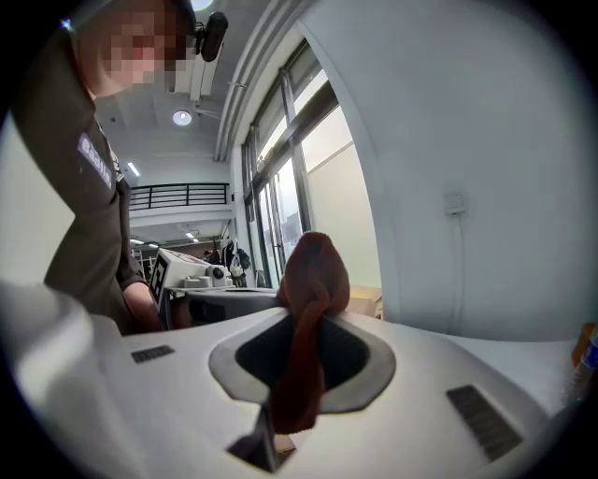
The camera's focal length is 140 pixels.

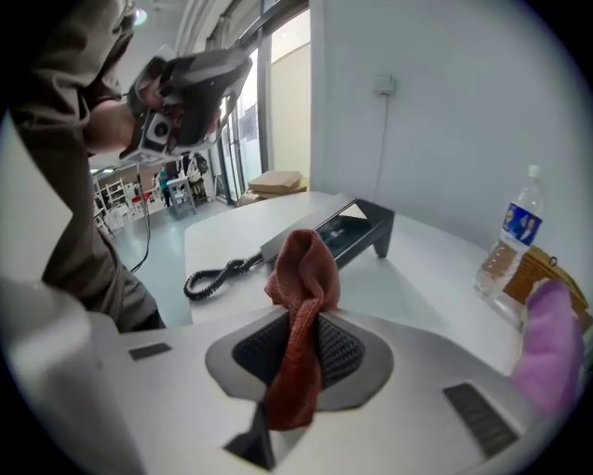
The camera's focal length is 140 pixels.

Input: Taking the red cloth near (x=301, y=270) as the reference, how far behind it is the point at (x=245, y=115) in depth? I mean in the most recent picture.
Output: 1341 millimetres
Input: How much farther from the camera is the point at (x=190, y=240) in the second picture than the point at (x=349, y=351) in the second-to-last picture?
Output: 267 millimetres
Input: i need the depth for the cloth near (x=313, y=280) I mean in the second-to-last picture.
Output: 99 millimetres
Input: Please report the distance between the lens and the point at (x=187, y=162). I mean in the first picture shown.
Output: 3638 millimetres
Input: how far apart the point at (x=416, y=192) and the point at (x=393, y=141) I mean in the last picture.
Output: 221 millimetres
